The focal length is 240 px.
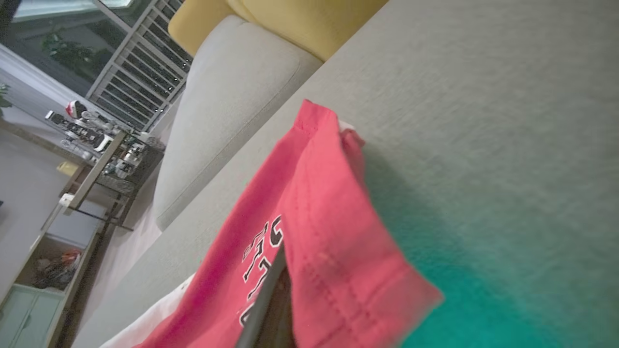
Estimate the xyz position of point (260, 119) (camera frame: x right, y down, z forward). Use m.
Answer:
(-0.095, -0.106, 0.470)

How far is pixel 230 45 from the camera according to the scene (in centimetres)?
101.9

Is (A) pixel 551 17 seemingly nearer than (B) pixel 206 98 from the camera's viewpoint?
Yes

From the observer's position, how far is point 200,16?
1.939 m

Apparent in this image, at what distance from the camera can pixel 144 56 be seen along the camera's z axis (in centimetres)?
270.7

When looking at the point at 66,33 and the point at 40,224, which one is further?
the point at 66,33

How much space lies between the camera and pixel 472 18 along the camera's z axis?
168mm

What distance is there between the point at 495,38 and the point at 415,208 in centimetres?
12.2

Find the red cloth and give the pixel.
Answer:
(329,232)

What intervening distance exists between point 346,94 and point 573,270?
187mm

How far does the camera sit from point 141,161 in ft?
7.607

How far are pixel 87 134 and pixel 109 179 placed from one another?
438mm

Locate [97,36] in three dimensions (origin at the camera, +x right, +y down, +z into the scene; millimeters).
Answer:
(-2319, -1507, 2504)

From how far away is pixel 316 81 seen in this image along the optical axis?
0.281m

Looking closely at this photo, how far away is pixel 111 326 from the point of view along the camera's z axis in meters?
0.307

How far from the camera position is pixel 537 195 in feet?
0.314

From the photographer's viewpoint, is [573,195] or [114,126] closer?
[573,195]

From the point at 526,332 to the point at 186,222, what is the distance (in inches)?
13.19
